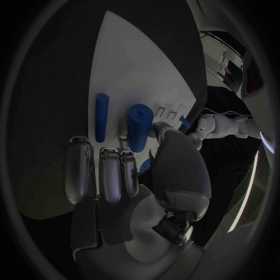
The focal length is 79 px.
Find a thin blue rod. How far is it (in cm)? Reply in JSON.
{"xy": [102, 116], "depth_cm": 8.2}
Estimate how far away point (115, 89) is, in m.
0.085
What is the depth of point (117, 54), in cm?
6.2
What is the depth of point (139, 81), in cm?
9.6
